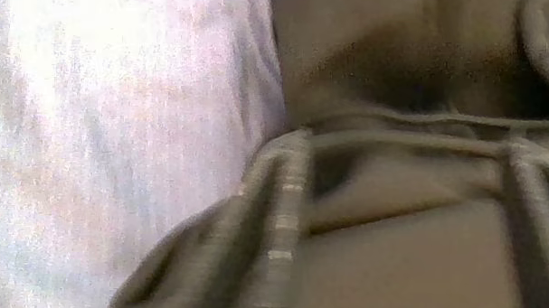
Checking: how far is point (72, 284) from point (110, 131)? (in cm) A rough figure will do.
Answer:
6cm.
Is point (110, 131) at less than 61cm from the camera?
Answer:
Yes.
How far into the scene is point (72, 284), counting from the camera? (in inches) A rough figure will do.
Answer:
9in.
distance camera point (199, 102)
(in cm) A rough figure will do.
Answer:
27cm.
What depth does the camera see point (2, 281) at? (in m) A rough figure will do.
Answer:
0.23m.
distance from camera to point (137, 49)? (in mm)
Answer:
257mm.
